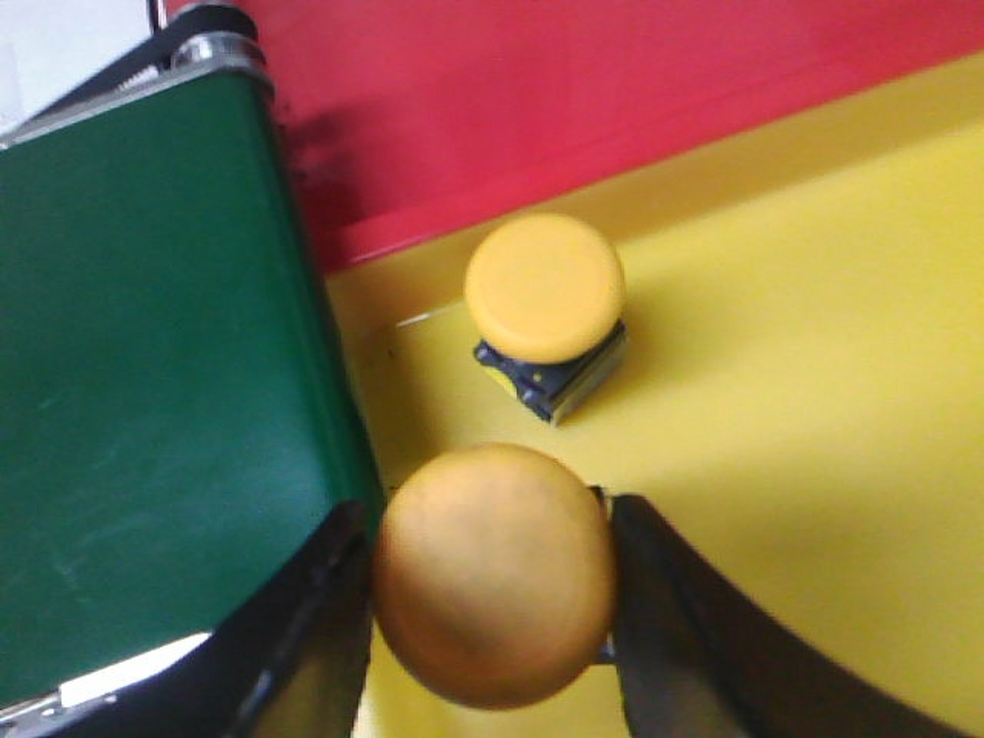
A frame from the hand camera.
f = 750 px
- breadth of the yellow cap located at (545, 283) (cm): 3.8
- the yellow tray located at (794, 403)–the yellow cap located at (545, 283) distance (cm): 10.6
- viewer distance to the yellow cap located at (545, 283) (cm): 18.0
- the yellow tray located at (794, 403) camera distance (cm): 23.8
